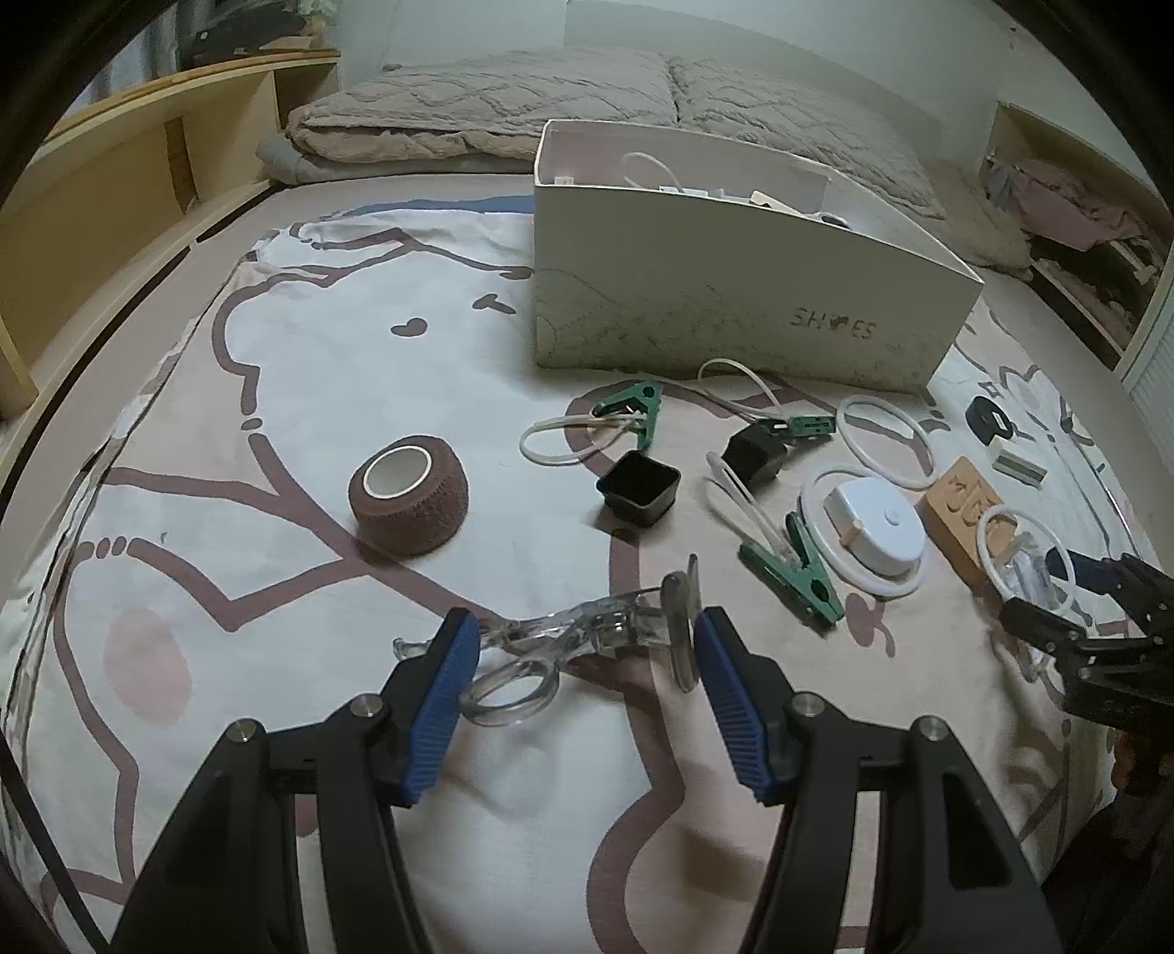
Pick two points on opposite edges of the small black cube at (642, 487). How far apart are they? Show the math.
True size ≈ 2.8 cm
Endpoints: (616, 461), (666, 511)
Size in the image = √((666 - 616)² + (511 - 461)²) = 71 px
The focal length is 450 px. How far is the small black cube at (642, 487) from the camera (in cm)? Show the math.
Depth = focal length · true size / size in the image = 450 · 2.8 / 71 = 17.7 cm
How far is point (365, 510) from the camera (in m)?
0.152
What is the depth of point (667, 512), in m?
0.190
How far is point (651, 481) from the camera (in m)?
0.171
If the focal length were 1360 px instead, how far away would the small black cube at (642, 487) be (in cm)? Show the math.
Depth = focal length · true size / size in the image = 1360 · 2.8 / 71 = 53.6 cm
